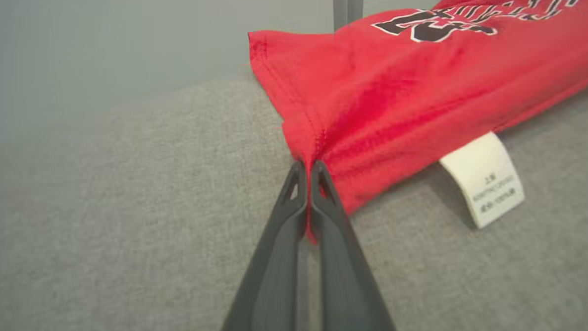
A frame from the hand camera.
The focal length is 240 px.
Can you tell how far pixel (57, 267) is from the camera? -> ~146 mm.
Can you tell how far pixel (151, 42) is from the camera? -> ~406 mm.
Can you tell how far pixel (434, 294) is from the camera? -> ~101 mm.
Can you tell how far pixel (393, 246) is from the camera? -> ~117 mm.
Can you tell how far pixel (55, 249) is from the camera? -> ~157 mm.
Can you tell how far pixel (175, 49) is from the camera? -> ~423 mm.
What's the depth to pixel (96, 99)? -> ~448 mm.
